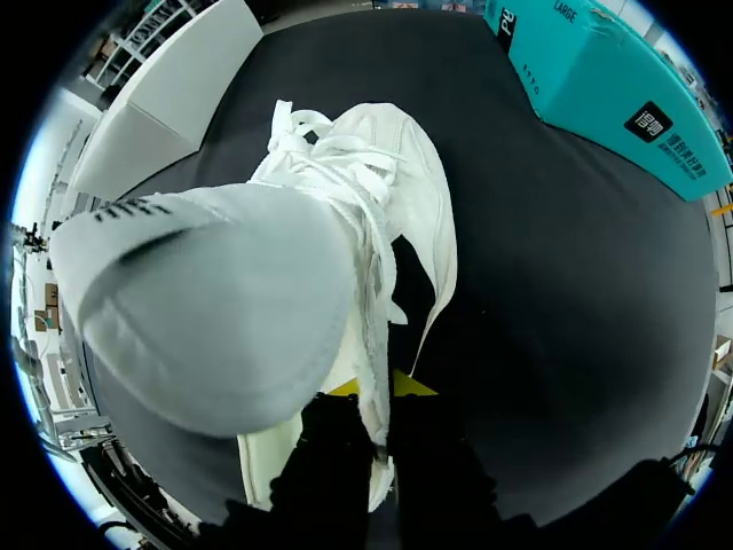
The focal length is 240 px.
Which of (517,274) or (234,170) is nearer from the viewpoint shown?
(517,274)

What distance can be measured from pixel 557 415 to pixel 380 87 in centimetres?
35.2

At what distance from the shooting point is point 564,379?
149 millimetres

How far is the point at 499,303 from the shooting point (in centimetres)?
16.1

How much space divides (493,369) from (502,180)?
0.15m

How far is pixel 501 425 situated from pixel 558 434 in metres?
0.07

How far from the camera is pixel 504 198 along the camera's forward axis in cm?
16.5

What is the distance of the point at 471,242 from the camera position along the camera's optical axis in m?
0.17

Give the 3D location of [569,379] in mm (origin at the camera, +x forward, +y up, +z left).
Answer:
(148, -84, -160)

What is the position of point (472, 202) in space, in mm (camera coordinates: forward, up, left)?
(168, 61, -68)

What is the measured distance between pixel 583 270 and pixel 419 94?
0.723ft

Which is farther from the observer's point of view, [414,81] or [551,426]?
[414,81]

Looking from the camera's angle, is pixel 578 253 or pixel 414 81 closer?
pixel 578 253

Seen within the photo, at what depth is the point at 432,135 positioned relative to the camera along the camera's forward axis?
175mm

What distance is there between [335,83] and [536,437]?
40.1cm

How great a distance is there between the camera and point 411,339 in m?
0.17

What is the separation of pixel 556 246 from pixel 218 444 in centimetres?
39.5

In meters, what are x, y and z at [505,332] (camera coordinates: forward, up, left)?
(0.159, -0.038, -0.090)

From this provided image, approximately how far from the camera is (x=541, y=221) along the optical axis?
6.32 inches

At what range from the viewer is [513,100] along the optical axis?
0.17 meters

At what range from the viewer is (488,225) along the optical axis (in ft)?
0.54
